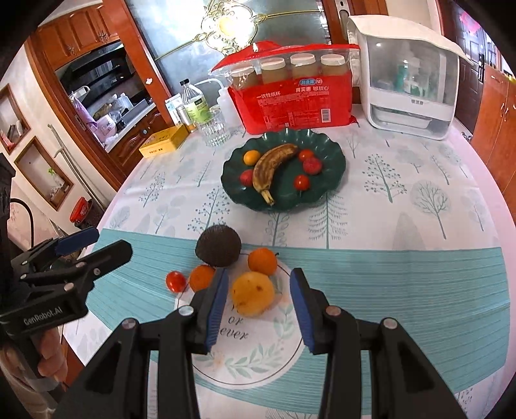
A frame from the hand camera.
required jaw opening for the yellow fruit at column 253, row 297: 0.05 meters.
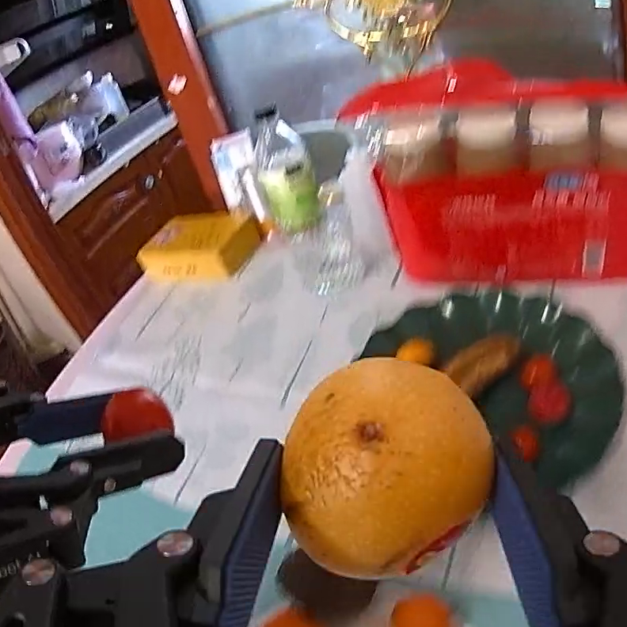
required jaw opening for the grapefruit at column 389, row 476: 0.05 meters.
